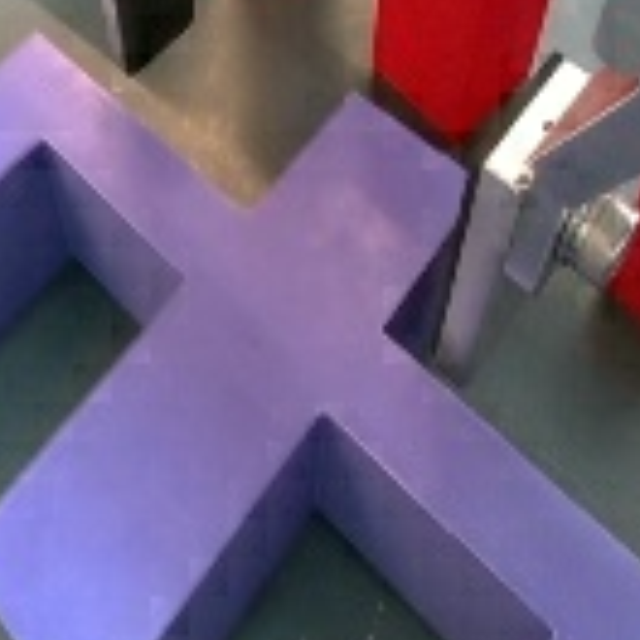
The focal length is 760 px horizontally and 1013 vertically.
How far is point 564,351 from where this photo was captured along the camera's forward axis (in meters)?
0.168

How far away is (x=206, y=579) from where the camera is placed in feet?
0.373

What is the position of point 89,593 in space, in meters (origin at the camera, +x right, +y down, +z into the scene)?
(-0.034, 0.031, 0.109)

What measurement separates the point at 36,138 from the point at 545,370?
0.112 metres

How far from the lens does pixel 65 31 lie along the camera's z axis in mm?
207

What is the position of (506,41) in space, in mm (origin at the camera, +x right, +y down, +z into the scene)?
(44, -49, 182)

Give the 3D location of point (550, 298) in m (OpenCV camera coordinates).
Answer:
(0.051, -0.004, 0.174)

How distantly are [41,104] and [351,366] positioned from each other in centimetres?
7.8

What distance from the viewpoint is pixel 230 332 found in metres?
0.131

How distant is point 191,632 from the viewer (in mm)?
118

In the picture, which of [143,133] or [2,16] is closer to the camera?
[143,133]

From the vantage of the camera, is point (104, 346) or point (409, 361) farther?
point (104, 346)

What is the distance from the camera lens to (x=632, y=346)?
0.556 feet

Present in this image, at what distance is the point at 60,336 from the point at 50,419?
16 mm

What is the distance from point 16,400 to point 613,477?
12.3cm

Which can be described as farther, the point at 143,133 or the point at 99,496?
the point at 143,133

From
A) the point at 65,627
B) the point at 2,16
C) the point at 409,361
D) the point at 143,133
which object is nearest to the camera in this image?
the point at 65,627

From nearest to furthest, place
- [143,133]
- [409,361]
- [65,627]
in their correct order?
[65,627] → [409,361] → [143,133]

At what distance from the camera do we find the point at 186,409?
0.405 feet

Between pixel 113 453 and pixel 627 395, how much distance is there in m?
0.107

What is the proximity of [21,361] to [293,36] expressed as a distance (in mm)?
100

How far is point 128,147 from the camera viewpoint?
14.8 centimetres

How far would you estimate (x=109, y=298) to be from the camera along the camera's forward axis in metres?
0.169
